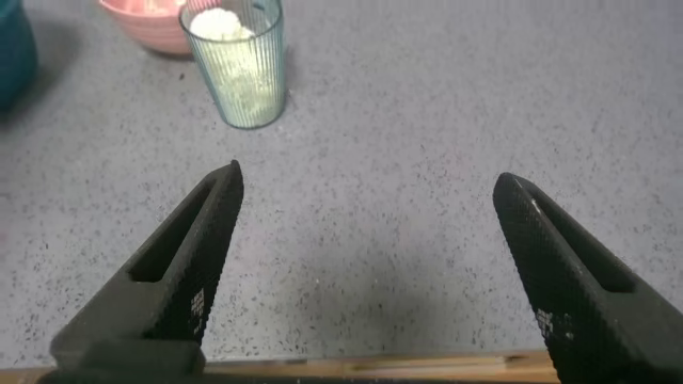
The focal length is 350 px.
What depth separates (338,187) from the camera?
331 millimetres

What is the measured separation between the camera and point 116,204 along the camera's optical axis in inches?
12.26

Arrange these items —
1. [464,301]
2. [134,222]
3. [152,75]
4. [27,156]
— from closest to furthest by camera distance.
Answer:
[464,301], [134,222], [27,156], [152,75]

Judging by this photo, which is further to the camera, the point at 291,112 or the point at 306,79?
the point at 306,79

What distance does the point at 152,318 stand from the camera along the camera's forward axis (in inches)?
2.58

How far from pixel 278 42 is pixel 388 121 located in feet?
0.471

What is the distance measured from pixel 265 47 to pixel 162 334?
26.8 cm

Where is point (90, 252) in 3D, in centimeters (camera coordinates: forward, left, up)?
(28.6, 20.8, -4.7)

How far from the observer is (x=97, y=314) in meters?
0.066

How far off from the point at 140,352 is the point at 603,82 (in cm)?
54.8

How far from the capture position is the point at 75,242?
29.0 cm

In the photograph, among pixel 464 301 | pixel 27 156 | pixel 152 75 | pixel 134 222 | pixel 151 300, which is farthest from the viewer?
pixel 152 75

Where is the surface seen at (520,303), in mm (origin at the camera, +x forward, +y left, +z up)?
(280, -147, -88)

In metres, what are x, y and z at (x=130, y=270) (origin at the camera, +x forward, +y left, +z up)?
(0.076, 0.046, -0.017)

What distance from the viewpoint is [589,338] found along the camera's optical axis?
0.073 meters

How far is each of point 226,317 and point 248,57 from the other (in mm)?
209

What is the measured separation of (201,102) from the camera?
38.1cm

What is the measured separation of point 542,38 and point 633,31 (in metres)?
0.143

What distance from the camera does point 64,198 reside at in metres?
0.312

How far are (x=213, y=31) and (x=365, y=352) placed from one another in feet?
1.001

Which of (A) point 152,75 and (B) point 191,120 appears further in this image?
(A) point 152,75

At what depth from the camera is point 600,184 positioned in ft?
1.138

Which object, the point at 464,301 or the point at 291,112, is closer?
the point at 464,301
